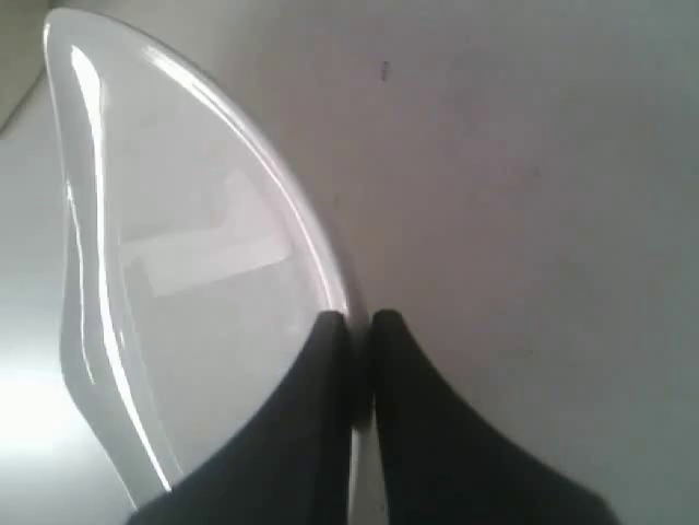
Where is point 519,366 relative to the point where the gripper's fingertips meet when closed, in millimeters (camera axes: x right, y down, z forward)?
(64, 16, 81)

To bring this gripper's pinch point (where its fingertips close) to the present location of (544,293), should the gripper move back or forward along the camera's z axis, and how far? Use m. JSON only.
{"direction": "forward", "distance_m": 0.077}

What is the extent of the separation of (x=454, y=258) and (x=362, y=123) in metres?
0.07

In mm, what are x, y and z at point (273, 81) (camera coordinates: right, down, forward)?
(-37, -77, 266)

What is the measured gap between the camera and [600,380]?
0.613 ft

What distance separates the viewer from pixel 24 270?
373mm

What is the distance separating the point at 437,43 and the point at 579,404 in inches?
5.82

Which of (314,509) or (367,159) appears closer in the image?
(314,509)

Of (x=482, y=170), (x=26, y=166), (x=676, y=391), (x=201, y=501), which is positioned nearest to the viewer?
(x=201, y=501)

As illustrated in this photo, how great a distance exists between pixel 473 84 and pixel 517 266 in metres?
0.07

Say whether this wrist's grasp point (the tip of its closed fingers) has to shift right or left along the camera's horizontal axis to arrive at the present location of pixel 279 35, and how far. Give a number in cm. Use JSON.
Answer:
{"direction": "left", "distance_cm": 3.3}

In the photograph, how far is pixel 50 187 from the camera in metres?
0.36

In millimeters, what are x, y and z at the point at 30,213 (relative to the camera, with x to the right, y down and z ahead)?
(-219, -17, 373)

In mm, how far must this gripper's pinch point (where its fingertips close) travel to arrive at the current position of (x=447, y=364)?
105

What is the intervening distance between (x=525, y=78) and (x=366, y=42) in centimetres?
7.4

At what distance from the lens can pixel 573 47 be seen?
0.635ft

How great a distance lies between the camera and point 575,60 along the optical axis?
7.61 inches

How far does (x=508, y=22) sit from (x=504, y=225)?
77 mm

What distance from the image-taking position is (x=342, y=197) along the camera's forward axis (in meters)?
0.24

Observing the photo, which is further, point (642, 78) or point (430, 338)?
point (430, 338)

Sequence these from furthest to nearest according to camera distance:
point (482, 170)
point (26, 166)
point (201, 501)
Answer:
point (26, 166), point (482, 170), point (201, 501)

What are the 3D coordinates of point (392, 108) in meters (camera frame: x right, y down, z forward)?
(0.019, -0.056, 0.231)

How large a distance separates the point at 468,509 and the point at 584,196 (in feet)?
0.50

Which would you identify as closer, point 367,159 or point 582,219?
point 582,219

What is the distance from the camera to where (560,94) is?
0.20 metres

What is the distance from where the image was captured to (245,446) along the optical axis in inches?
3.04

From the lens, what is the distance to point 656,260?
17.9 cm
